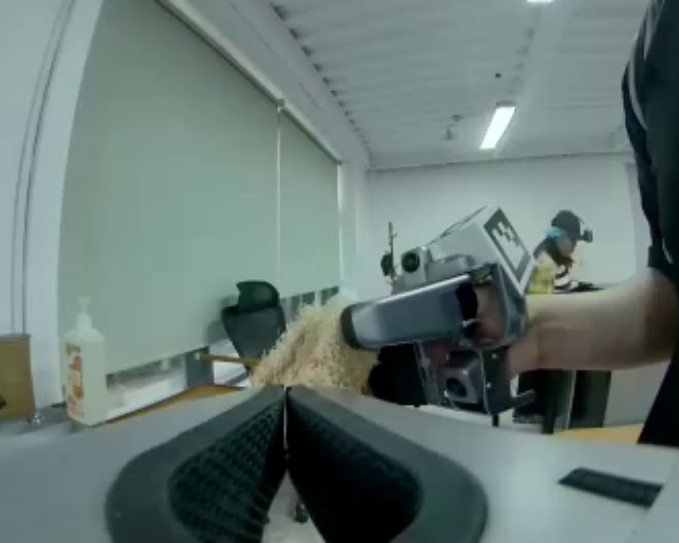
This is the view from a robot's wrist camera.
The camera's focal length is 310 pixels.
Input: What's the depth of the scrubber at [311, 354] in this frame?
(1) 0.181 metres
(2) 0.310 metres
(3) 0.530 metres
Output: 1
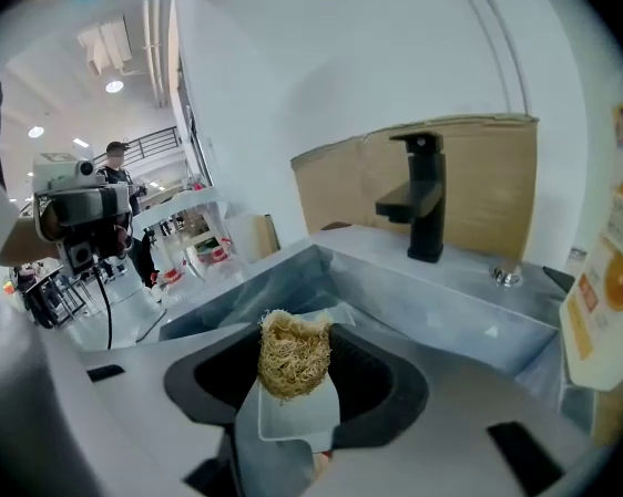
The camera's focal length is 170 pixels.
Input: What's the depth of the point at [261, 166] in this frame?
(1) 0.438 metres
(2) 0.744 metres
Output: 2
